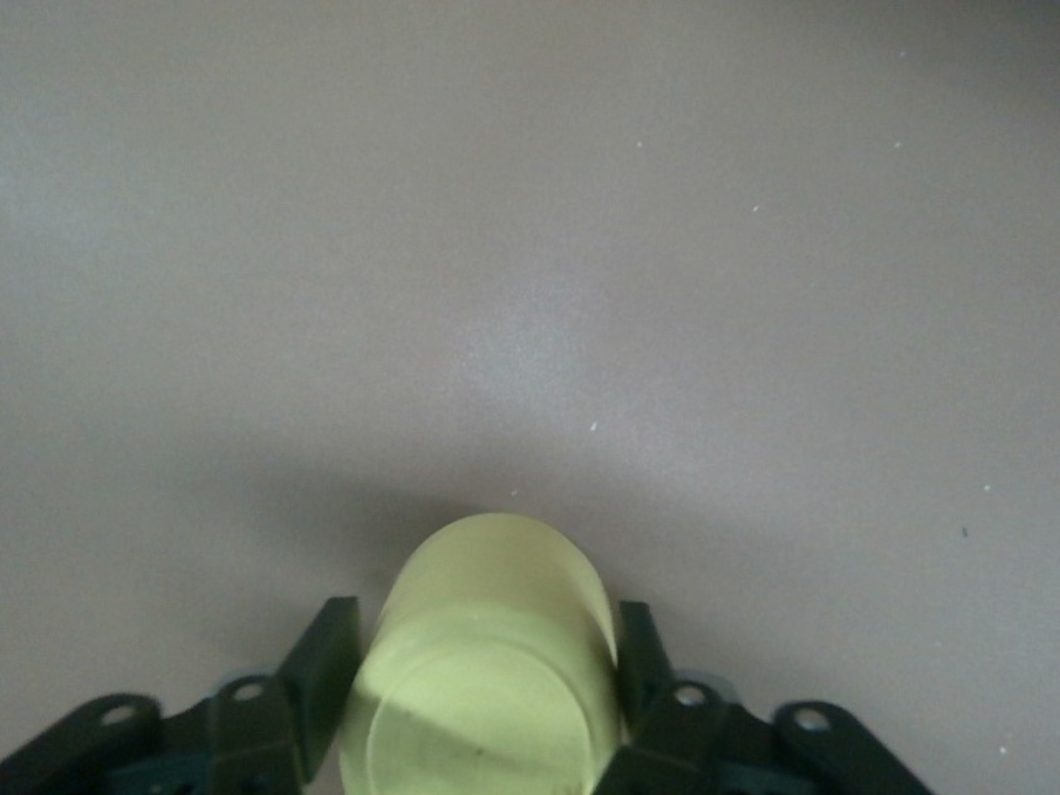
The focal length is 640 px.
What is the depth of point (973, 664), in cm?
20.4
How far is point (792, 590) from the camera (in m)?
0.21
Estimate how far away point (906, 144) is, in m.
0.22
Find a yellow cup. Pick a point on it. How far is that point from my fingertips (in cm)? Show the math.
Where the fingertips would meet: at (491, 633), depth ≈ 16.4 cm
Yellow cup: at (484, 691), depth ≈ 12.4 cm
Forward = object depth - fingertip depth = 12.4 - 16.4 = -4.0 cm
Right of the fingertips ≈ 0.1 cm
Down from the fingertips ≈ -0.3 cm
Distance = √(forward² + right² + down²) = √((-4.0)² + 0.1² + (-0.3)²) = 4.0 cm
